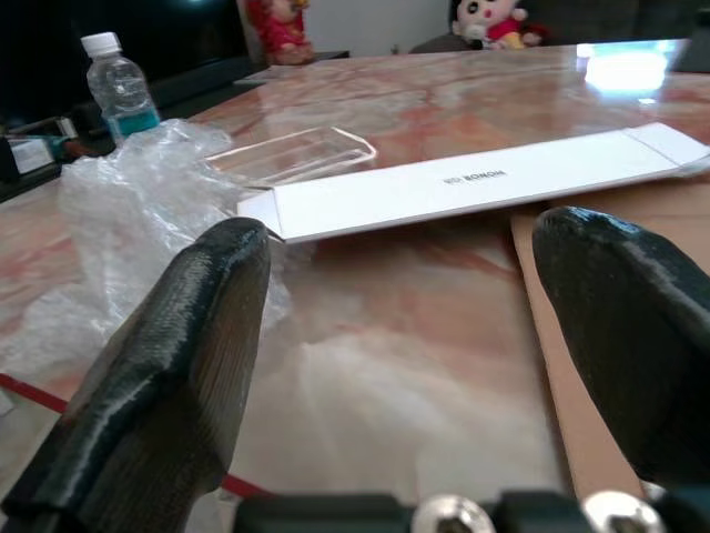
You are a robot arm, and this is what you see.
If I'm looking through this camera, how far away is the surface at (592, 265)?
3.0 in.
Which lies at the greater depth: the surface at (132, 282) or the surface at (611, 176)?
The surface at (611, 176).
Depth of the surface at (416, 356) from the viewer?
8.3 in.
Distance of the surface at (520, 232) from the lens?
10.7 in.
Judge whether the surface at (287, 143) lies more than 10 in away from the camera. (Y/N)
Y.
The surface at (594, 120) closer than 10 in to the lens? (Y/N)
N.
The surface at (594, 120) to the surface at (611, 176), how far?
8.3 in.
